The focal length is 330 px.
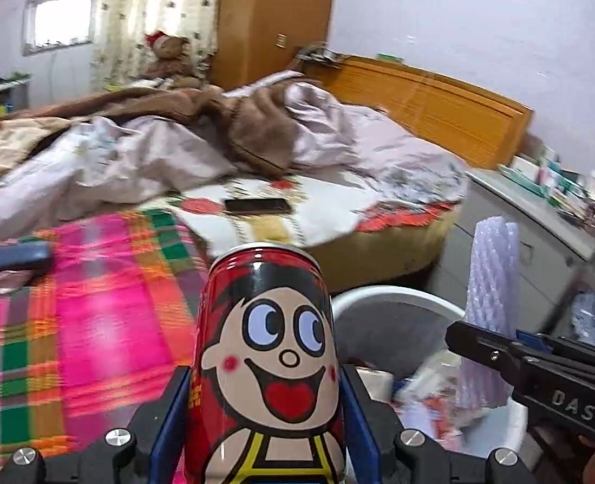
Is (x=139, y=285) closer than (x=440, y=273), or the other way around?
(x=139, y=285)

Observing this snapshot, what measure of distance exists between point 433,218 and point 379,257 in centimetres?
22.8

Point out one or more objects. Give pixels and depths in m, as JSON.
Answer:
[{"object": "phone", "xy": [258, 206], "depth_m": 0.767}, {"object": "dark blue case", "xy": [2, 258], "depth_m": 0.270}, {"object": "foam sleeve", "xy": [488, 293], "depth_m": 0.175}, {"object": "bed", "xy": [214, 152], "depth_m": 0.839}, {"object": "red drink can", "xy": [265, 375], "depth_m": 0.089}]

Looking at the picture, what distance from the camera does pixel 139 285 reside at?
1.034ft

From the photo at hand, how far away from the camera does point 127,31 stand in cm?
187.1

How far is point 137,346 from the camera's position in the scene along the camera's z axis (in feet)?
0.829

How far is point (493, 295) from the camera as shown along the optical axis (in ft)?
0.564

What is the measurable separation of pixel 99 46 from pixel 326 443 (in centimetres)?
271.8

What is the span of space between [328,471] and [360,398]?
0.079 feet

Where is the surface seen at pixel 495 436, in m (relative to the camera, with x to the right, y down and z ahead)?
(0.210, 0.185, 0.254)

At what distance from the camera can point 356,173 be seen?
111.3 cm

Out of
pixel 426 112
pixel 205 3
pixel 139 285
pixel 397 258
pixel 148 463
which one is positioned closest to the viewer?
pixel 148 463

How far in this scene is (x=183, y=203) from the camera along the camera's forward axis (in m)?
0.727

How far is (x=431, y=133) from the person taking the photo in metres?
1.267

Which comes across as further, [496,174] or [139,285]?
[496,174]

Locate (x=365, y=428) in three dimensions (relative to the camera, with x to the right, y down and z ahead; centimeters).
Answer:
(1.9, 4.8, 7.7)

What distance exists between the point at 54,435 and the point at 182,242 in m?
0.272

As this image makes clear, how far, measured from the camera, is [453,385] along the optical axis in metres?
0.323
